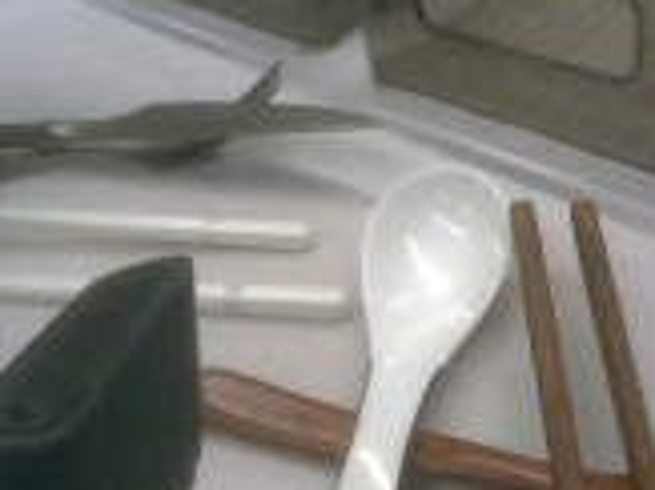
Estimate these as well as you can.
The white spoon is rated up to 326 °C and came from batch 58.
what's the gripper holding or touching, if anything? Nothing is visibly held, but the rest of the gripper is out of frame so I can't be sure.
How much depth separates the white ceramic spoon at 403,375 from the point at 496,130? 9.6 cm.
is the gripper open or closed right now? Can't tell, only one dark finger is in view at the lower left.
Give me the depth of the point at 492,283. 23.0 cm.
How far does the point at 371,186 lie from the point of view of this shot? 29.3 cm.
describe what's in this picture A white spoon lies across a brown wooden handle on a pale surface, with two brown sticks, two white sticks and grey metal cutlery around it, grey tray-like shapes at the top and a dark gripper finger at the lower left.
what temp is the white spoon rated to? 326 °C
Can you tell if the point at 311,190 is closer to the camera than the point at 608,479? No.
